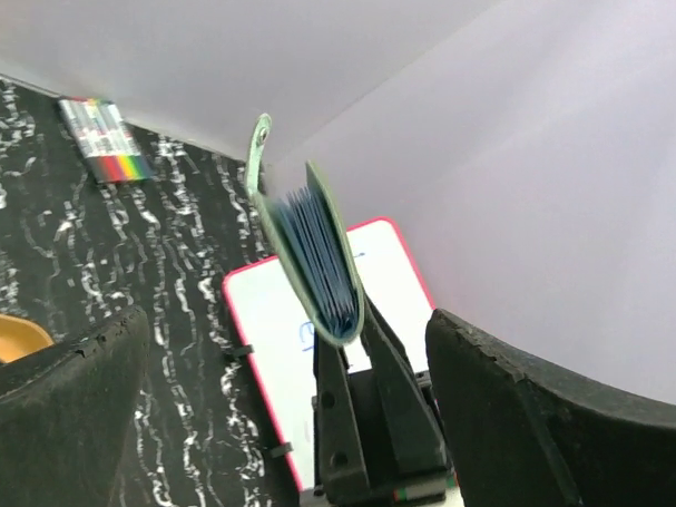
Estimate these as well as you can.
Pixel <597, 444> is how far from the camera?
6.9 cm
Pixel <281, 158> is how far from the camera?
105.4 cm
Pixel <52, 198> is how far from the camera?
57.8 cm
